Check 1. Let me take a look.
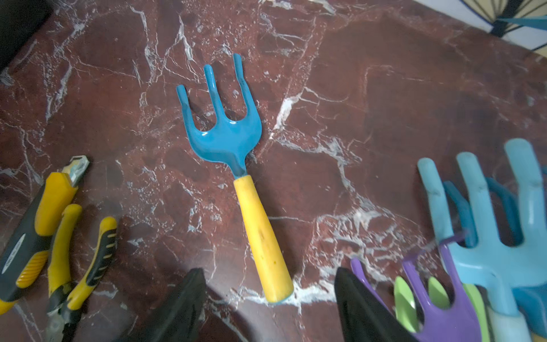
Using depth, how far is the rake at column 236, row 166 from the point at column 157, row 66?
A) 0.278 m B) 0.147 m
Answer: B
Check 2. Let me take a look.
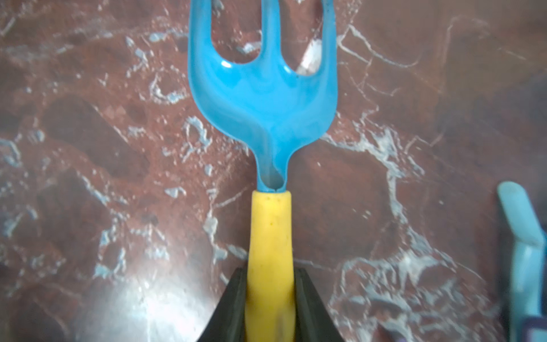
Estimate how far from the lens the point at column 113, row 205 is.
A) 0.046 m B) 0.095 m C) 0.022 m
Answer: B
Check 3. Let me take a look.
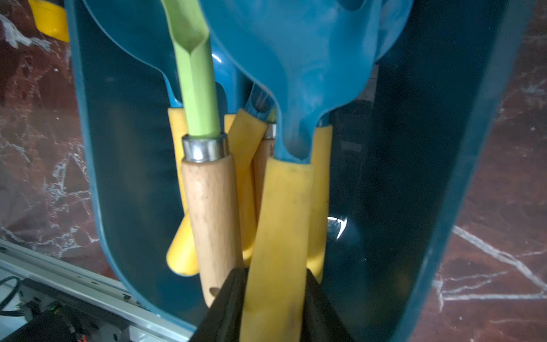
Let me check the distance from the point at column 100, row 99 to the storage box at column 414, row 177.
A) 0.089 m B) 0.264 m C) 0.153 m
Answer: C
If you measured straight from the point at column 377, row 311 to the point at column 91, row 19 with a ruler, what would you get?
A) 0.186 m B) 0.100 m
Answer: A
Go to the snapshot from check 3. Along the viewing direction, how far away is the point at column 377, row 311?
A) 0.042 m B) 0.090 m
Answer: B
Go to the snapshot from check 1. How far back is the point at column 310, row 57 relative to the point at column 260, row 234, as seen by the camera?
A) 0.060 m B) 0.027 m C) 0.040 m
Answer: C
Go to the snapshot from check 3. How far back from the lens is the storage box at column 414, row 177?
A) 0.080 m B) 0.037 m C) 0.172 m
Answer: A
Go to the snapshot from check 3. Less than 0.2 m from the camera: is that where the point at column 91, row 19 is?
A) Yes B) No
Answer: A
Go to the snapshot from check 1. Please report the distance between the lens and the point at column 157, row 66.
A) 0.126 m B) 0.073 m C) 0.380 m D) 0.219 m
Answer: D
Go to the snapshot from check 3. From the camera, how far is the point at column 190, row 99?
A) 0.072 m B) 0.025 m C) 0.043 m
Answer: A
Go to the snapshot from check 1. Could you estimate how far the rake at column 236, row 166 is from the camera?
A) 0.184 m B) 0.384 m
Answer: A
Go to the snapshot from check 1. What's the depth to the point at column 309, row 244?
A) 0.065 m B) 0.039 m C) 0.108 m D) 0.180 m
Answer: D
